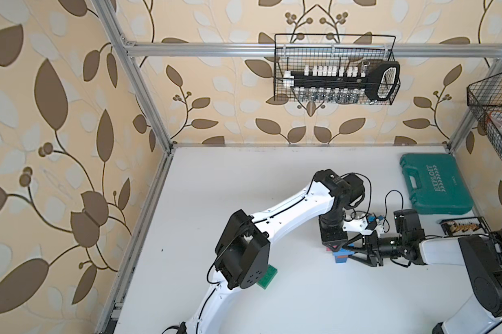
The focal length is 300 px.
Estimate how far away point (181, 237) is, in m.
0.988
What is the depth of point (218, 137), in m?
1.243
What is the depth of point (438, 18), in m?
0.876
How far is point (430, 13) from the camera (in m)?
0.865
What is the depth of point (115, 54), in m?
0.929
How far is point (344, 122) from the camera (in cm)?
117.4
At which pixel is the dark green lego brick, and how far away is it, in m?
(270, 272), 0.882 m
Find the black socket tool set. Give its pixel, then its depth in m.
(371, 81), 0.848 m
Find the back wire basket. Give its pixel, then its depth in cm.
(292, 52), 92.6 cm
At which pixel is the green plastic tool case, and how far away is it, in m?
(436, 184), 1.036 m
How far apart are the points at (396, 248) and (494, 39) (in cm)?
71.1
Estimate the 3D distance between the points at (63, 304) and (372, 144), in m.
1.127
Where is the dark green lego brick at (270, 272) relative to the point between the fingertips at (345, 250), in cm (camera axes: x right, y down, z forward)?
-22.1, 6.4, -0.1
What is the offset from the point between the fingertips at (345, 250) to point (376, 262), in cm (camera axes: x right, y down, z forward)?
7.9, 2.3, -4.2
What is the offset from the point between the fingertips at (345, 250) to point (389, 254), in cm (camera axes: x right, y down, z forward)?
10.8, -0.8, -6.7
